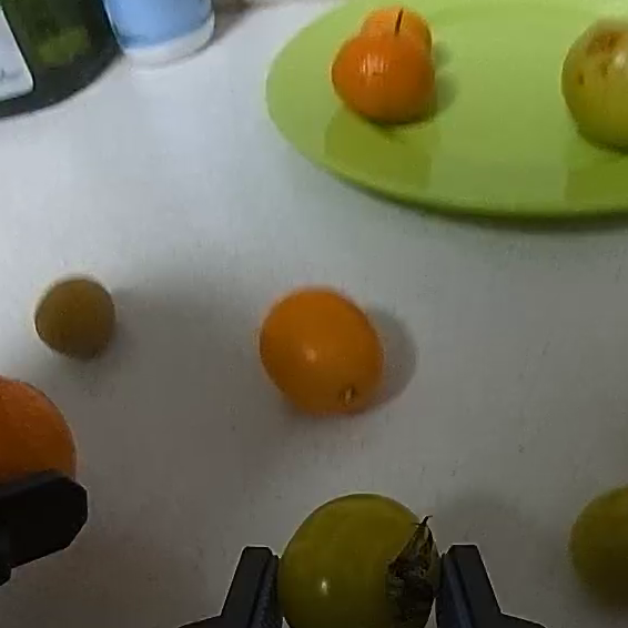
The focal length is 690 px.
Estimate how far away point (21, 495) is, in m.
0.122
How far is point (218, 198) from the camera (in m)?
0.262
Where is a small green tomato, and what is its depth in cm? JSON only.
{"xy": [358, 579], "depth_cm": 10.6}
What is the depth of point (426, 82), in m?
0.248
